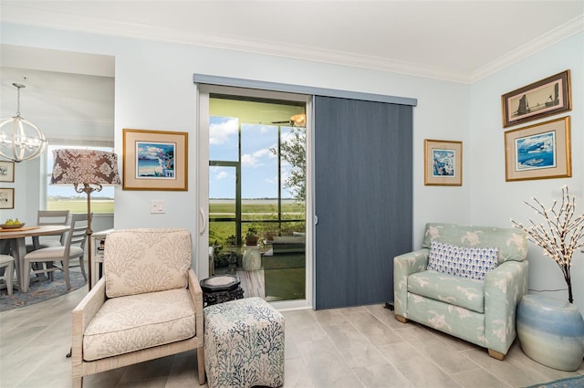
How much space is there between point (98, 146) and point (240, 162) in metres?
3.94

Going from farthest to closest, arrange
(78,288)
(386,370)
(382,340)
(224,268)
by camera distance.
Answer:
(78,288) > (224,268) > (382,340) > (386,370)

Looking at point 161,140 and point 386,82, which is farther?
point 386,82

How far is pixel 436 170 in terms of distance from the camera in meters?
3.18

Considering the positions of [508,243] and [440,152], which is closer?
[508,243]

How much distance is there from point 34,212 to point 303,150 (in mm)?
5419

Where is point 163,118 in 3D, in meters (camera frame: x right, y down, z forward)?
(-1.17, -0.69, 2.46)

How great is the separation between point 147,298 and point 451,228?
284 centimetres

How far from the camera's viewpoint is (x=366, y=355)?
2.00 metres

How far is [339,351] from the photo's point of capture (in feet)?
6.75

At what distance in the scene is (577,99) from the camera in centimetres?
231

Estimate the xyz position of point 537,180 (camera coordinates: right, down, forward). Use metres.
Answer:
(2.36, -0.13, 2.58)

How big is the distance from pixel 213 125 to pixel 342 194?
153 cm

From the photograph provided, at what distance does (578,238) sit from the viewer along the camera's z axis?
7.07ft

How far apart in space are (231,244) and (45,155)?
4922mm

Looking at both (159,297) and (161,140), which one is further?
(161,140)

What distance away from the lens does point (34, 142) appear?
139 inches

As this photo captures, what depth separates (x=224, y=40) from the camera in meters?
2.55

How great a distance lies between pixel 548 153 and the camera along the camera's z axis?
2490mm

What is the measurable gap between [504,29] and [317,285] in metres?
2.96

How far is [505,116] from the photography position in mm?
2877

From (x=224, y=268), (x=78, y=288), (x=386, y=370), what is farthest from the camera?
(x=78, y=288)

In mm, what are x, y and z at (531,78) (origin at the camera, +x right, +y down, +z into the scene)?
(2381, -1152, 2666)
